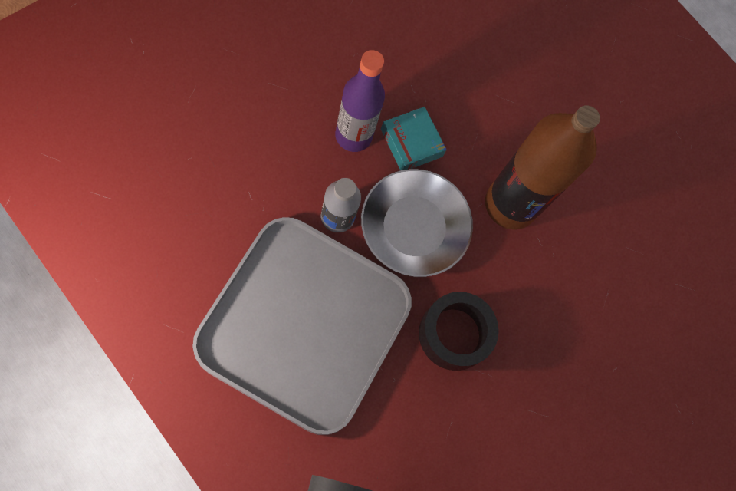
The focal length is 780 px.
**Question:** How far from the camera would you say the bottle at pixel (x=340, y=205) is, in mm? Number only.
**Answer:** 1103

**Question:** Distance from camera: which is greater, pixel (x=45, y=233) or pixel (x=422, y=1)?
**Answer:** pixel (x=422, y=1)

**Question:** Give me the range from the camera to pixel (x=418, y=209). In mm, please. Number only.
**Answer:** 1219

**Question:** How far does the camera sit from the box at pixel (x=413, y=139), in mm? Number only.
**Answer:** 1224

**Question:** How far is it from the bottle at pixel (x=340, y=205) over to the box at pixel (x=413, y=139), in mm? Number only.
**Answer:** 197

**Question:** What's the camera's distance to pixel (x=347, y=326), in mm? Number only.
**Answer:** 1152

